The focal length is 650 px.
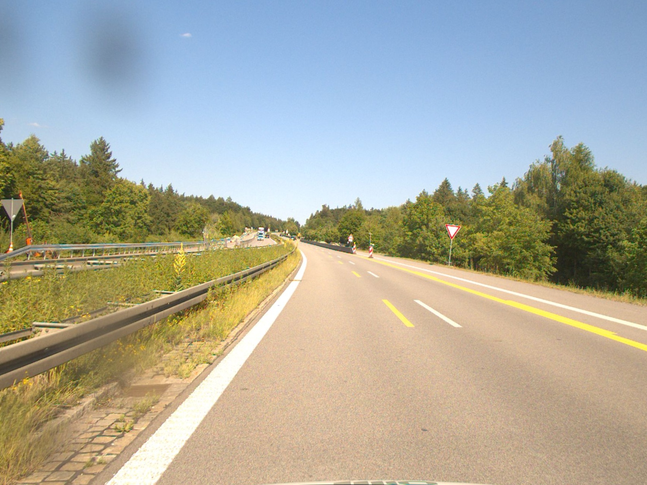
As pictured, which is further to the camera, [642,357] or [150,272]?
[150,272]

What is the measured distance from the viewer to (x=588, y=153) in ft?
238

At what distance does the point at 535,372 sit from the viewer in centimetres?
758

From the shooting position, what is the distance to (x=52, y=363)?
17.3 feet

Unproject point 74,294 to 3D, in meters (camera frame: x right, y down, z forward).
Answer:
(-2.79, 0.56, 7.44)

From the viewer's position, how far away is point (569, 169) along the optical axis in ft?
242

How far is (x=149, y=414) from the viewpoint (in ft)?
19.2

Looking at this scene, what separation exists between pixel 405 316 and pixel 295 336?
364 centimetres

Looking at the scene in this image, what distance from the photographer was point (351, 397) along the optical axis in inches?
252

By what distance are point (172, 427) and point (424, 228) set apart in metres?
63.9

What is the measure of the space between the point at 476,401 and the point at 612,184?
6903 centimetres

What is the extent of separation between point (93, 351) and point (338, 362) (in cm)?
298

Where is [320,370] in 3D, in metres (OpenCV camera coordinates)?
(-0.03, 1.44, 7.75)

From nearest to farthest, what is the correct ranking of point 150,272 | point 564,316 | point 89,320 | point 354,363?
point 89,320, point 354,363, point 150,272, point 564,316

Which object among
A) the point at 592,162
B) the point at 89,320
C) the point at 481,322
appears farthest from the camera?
the point at 592,162

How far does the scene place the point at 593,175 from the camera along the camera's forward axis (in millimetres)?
69241

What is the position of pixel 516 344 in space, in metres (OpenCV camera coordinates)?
(2.90, 1.47, 9.71)

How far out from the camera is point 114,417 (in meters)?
5.84

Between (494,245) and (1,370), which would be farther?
(494,245)

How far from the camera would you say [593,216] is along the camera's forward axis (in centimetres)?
6716

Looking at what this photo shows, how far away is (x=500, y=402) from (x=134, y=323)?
13.3 ft

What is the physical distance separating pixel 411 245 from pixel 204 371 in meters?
71.7

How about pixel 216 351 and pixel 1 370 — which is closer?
pixel 1 370
